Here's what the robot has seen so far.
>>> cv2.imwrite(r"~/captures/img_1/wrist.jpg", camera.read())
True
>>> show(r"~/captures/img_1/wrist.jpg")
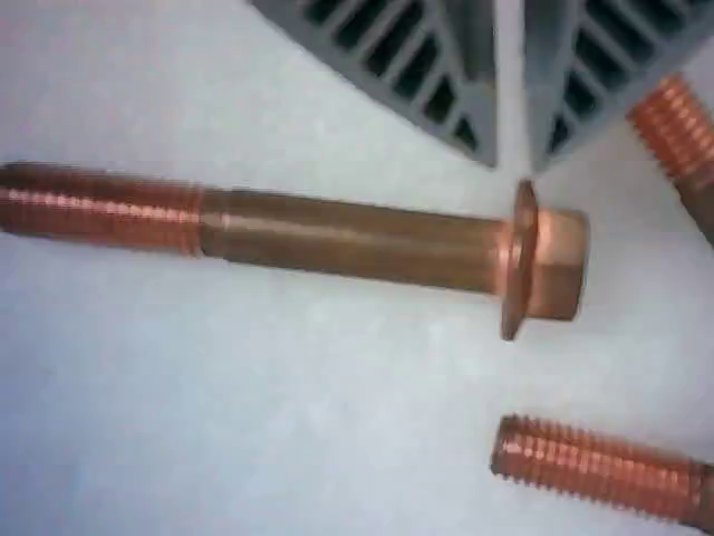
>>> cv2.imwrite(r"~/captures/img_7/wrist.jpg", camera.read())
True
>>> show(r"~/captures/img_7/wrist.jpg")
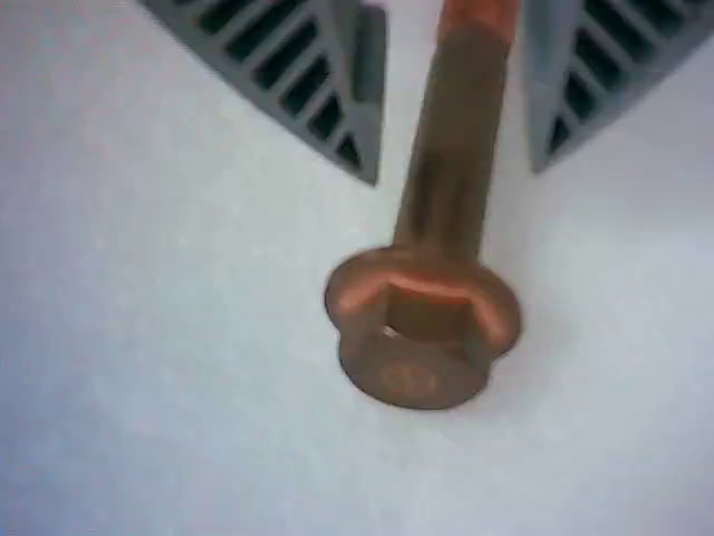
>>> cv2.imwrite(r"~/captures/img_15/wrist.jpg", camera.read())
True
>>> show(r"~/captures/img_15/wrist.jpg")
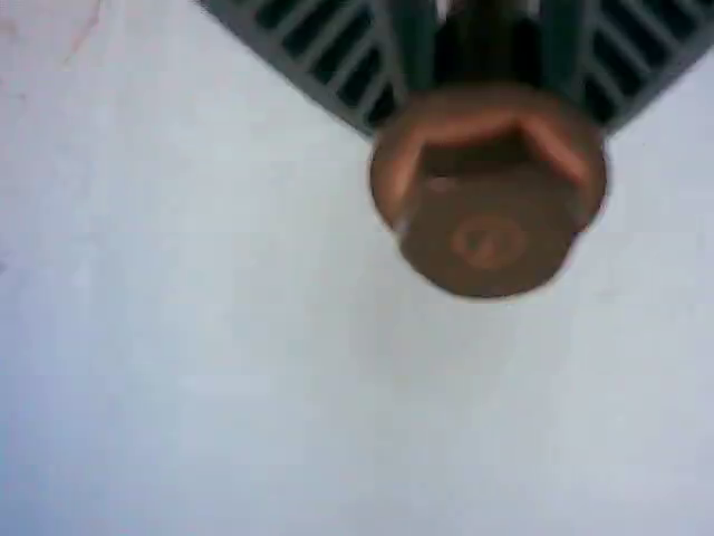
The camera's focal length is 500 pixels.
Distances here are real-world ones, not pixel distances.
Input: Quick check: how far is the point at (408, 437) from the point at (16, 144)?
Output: 265 mm
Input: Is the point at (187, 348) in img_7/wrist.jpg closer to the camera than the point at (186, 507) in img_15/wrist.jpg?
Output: Yep
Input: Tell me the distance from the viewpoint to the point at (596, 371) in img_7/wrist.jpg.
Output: 171 mm
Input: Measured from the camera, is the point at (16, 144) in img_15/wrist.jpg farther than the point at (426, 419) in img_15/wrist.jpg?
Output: Nope
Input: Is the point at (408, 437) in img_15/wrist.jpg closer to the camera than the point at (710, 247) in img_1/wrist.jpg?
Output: Nope
